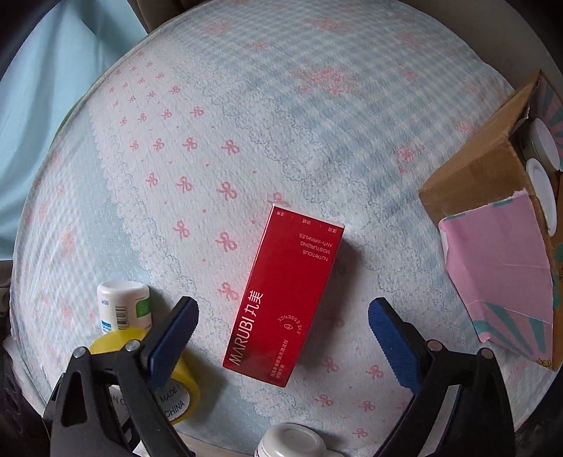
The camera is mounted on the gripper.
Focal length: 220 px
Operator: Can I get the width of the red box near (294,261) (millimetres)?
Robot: 40 millimetres
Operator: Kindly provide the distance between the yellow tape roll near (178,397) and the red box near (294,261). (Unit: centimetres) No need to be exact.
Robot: 15 centimetres
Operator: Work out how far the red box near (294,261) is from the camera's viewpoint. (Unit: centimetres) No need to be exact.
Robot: 11 centimetres
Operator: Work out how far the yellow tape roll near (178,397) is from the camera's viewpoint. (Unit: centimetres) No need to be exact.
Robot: 12 centimetres
